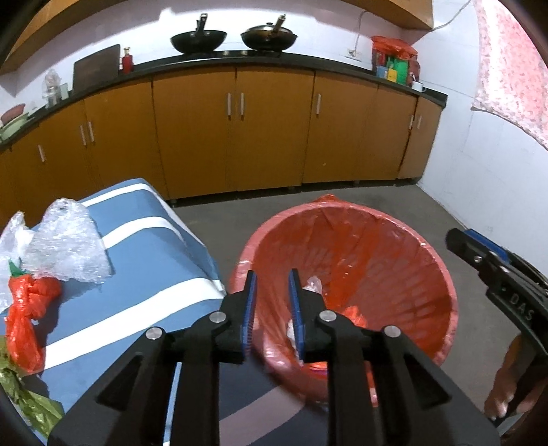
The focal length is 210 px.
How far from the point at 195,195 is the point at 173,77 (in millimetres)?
627

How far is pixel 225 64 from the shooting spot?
2.324ft

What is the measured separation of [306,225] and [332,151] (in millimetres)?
962

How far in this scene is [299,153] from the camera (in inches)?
43.33

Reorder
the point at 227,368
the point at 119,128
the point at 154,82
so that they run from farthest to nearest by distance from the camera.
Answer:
the point at 119,128
the point at 154,82
the point at 227,368

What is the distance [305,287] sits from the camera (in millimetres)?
388

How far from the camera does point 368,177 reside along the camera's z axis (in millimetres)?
1332

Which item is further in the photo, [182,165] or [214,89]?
[182,165]

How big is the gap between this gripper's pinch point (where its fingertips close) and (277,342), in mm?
75

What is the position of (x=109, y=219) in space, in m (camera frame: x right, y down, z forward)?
(-0.253, -0.005, 0.254)

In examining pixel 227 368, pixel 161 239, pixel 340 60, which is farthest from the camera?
pixel 340 60

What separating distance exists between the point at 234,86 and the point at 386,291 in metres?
0.940

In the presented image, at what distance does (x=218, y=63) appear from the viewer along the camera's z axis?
699mm

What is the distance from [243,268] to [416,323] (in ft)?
0.859

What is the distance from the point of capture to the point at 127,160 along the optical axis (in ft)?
2.730

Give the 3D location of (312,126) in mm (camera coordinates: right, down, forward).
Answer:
(205, -505, 1010)

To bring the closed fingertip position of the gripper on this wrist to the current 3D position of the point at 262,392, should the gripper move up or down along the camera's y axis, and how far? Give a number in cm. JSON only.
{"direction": "down", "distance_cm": 9.3}

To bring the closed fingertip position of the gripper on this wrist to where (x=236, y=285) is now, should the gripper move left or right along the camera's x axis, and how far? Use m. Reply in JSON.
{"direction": "left", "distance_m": 0.037}

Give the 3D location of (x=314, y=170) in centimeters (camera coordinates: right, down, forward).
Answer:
(24.0, -30.8, 119.9)

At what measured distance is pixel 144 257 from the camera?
8.35 inches

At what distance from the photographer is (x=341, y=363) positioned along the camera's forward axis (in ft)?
0.173

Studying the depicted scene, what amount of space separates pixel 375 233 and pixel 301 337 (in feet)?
0.974

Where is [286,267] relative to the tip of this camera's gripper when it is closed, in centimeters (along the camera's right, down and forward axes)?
(2.1, 3.7, 20.9)

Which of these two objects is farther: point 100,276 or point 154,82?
point 154,82

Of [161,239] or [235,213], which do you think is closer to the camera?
[161,239]

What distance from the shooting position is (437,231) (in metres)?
1.070

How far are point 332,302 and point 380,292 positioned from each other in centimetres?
10.9
